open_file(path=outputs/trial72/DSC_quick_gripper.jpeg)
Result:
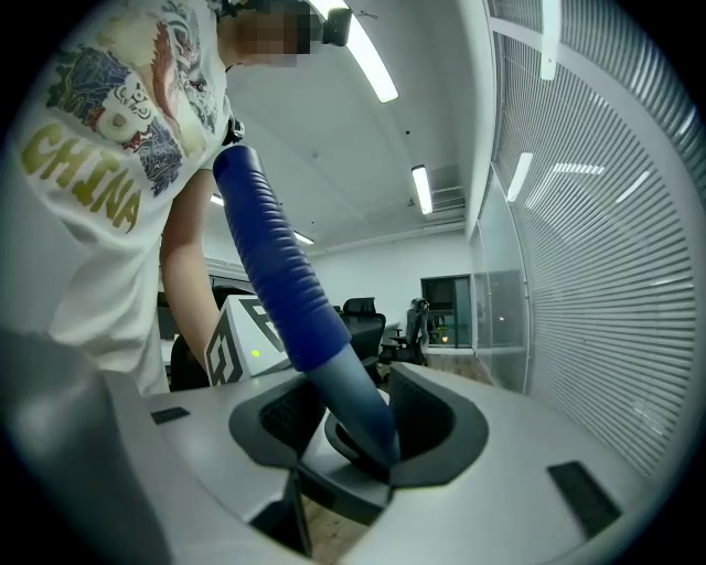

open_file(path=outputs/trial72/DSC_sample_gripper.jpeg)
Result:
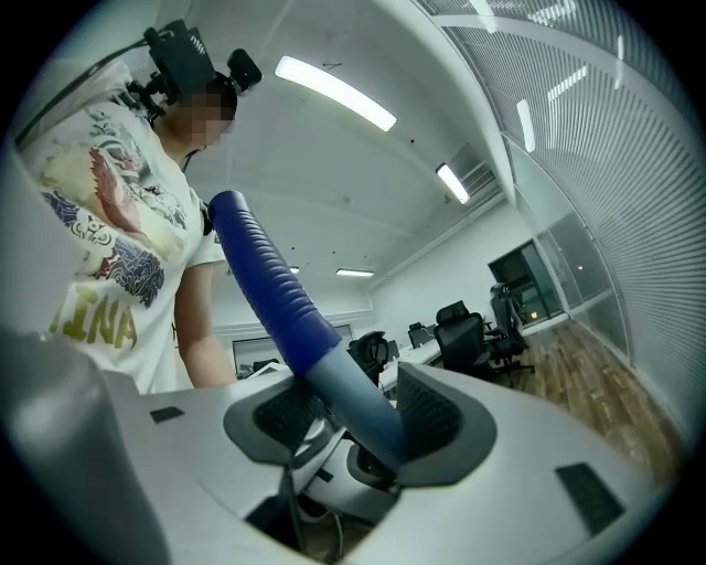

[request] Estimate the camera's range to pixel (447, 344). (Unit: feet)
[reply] 5 ft
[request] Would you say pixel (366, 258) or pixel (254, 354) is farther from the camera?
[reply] pixel (366, 258)
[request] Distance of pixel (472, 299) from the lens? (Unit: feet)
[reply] 12 ft
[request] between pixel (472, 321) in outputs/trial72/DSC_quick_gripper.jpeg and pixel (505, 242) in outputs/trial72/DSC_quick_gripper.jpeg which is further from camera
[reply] pixel (472, 321) in outputs/trial72/DSC_quick_gripper.jpeg
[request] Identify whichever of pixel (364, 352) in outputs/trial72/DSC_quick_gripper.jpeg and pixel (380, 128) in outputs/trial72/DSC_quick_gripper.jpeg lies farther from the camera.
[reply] pixel (380, 128) in outputs/trial72/DSC_quick_gripper.jpeg
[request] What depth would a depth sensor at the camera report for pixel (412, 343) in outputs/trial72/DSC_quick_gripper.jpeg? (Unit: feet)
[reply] 7 ft
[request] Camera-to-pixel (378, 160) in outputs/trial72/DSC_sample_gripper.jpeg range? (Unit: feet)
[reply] 8 ft
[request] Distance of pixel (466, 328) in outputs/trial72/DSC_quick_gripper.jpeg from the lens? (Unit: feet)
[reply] 12 ft
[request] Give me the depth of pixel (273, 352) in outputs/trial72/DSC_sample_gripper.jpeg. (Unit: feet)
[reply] 13 ft
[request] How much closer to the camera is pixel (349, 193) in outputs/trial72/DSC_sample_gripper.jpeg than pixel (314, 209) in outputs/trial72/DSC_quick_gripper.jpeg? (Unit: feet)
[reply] 3 ft
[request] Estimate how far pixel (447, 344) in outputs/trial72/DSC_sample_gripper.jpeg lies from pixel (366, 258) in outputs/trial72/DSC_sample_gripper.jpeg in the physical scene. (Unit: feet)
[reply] 13 ft
